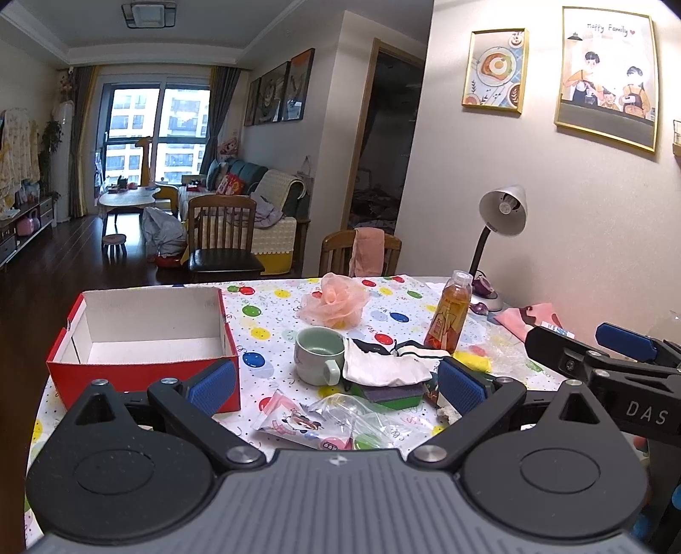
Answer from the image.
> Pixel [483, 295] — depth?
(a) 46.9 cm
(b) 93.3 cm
b
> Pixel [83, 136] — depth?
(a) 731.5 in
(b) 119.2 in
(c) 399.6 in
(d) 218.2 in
b
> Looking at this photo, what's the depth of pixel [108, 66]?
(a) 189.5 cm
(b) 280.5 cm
b
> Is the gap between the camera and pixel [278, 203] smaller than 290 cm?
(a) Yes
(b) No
a
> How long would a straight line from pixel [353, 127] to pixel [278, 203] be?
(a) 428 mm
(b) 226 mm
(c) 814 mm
c
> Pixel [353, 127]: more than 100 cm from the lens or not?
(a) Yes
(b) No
a
